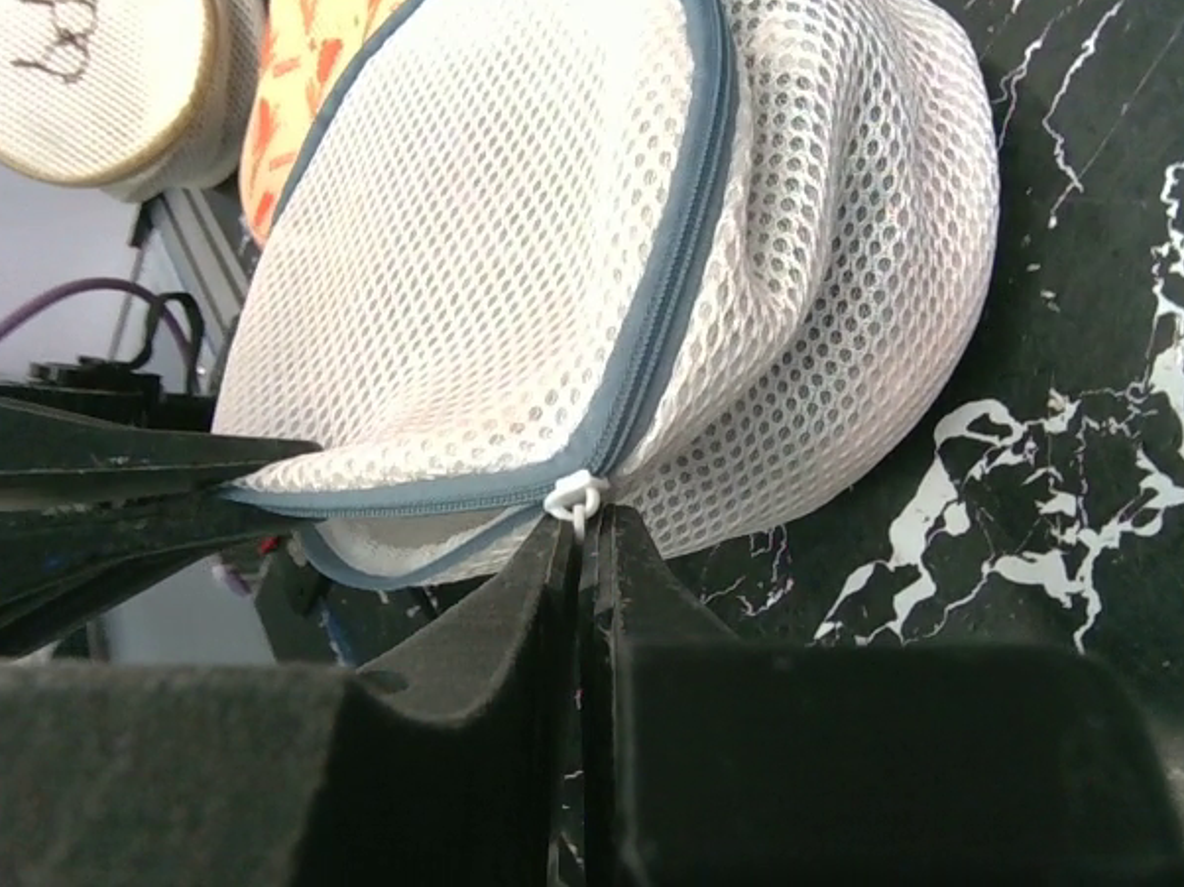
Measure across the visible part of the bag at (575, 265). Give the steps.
Physical size ≈ 17.5 cm
Opposite edges: (260, 265), (988, 265)
Size in the image = 988 - 260 = 728 px
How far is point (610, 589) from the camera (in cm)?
10.1
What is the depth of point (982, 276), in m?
0.177
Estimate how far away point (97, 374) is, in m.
0.396
